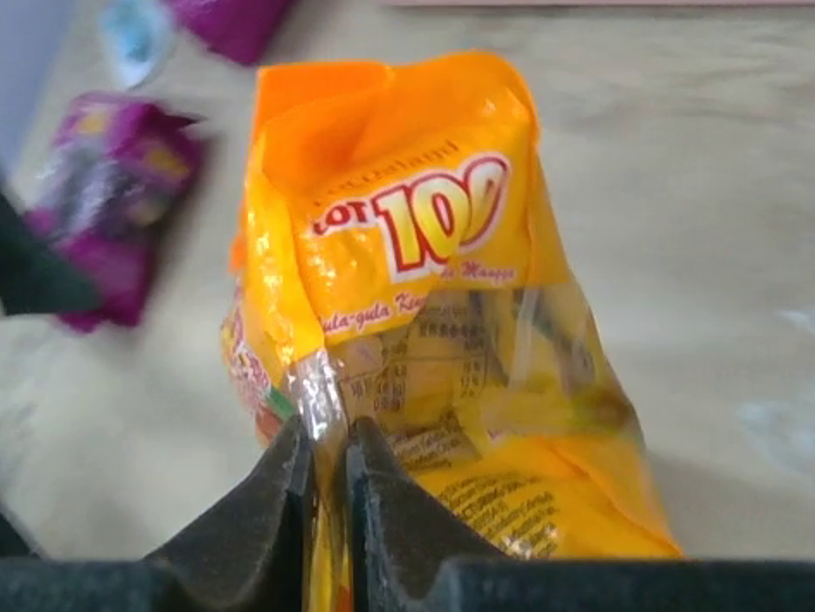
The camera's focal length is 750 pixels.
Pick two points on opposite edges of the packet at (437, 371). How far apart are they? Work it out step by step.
Actual size ≈ 7.9 cm
Edge pixels: (255, 424), (595, 327)
Size in the image = √((595 − 255)² + (424 − 327)²) = 354 px
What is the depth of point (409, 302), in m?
0.14
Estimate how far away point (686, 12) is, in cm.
30.5
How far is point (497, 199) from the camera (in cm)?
15.1
